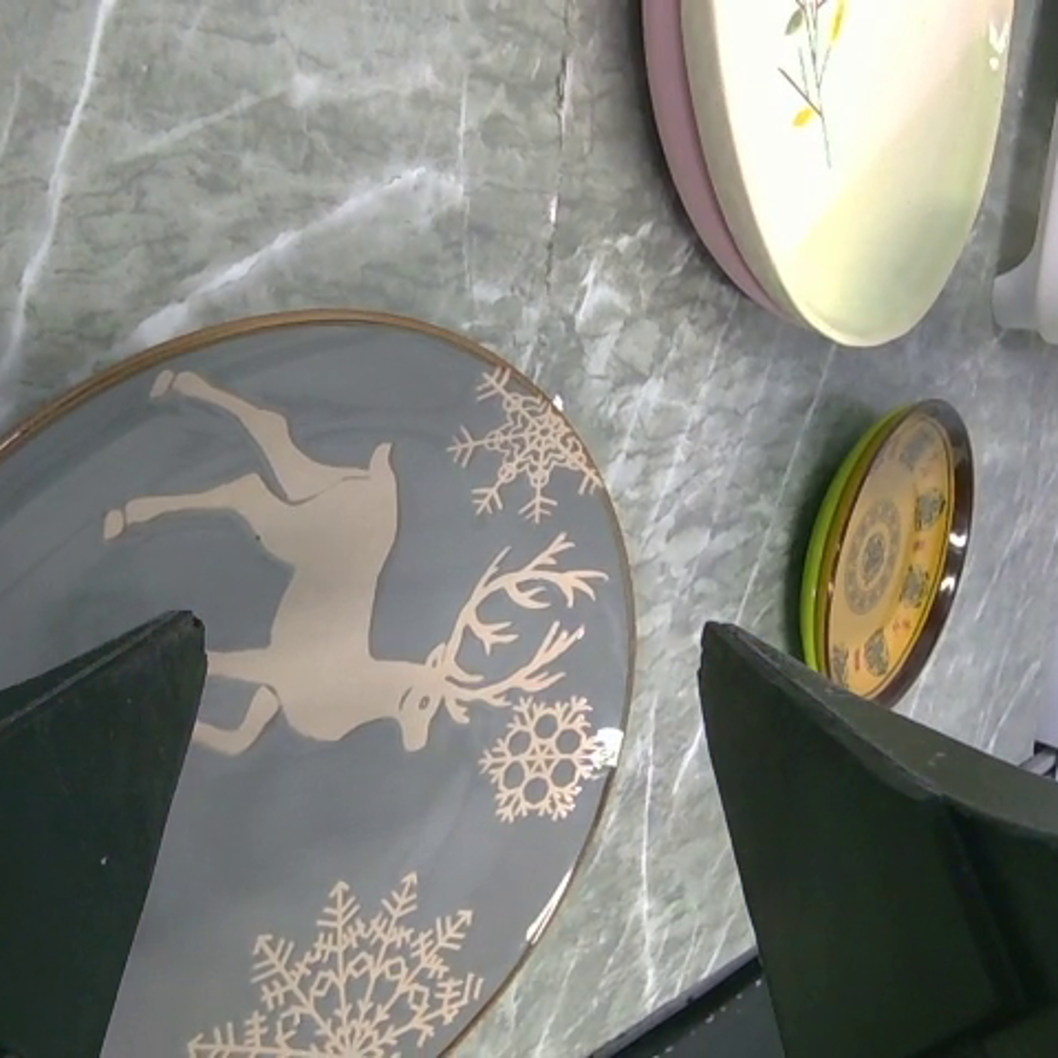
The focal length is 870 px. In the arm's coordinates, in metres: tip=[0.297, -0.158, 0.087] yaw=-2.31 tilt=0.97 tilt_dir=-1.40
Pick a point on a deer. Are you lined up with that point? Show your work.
Deer: at (327, 523)
Where the gripper would land if it went straight down: (268, 573)
Gap right in the image ≈ 0.015 m
Gap up in the image ≈ 0.010 m
Image right, in the arm's axes = (cos(yaw), sin(yaw)) = (cos(-2.31), sin(-2.31)) = (-0.674, -0.739)
Image up, in the arm's axes = (-sin(yaw), cos(yaw)) = (0.739, -0.674)
Move = gap right × image right + gap up × image up = 0.015 × (-0.674, -0.739) + 0.010 × (0.739, -0.674) = (-0.003, -0.018) m
Goal = tip + move = (0.297, -0.158) + (-0.003, -0.018) = (0.294, -0.176) m
Length of the move = √((-0.003)² + (-0.018)²) = 0.018 m
Lined up (within 0.02 m)? 0.018 < 0.02, so yes
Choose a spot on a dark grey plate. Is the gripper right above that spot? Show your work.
Dark grey plate: at (347, 486)
Where the gripper would land if it went straight down: (268, 573)
Gap right in the image ≈ 0.019 m
Gap up in the image ≈ 0.019 m
Image right, in the arm's axes = (cos(yaw), sin(yaw)) = (cos(-2.31), sin(-2.31)) = (-0.674, -0.739)
Image up, in the arm's axes = (-sin(yaw), cos(yaw)) = (0.739, -0.674)
Move = gap right × image right + gap up × image up = 0.019 × (-0.674, -0.739) + 0.019 × (0.739, -0.674) = (0.001, -0.027) m
Goal = tip + move = (0.297, -0.158) + (0.001, -0.027) = (0.298, -0.185) m
Length of the move = √(0.001² + (-0.027)²) = 0.027 m
Lined up (within 0.02 m)? 0.027 ≥ 0.02, so no
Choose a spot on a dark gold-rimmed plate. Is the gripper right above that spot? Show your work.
Dark gold-rimmed plate: at (895, 534)
Where the gripper would land if it went straight down: (268, 573)
Gap right in the image ≈ 0.332 m
Gap up in the image ≈ -0.025 m, ignoring height (the point only appears above the landing spot because of the viewpoint)
Image right, in the arm's axes = (cos(yaw), sin(yaw)) = (cos(-2.31), sin(-2.31)) = (-0.674, -0.739)
Image up, in the arm's axes = (-sin(yaw), cos(yaw)) = (0.739, -0.674)
Move = gap right × image right + gap up × image up = 0.332 × (-0.674, -0.739) + (-0.025) × (0.739, -0.674) = (-0.242, -0.228) m
Goal = tip + move = (0.297, -0.158) + (-0.242, -0.228) = (0.055, -0.386) m
Length of the move = √((-0.242)² + (-0.228)²) = 0.332 m
Lined up (within 0.02 m)? 0.332 ≥ 0.02, so no
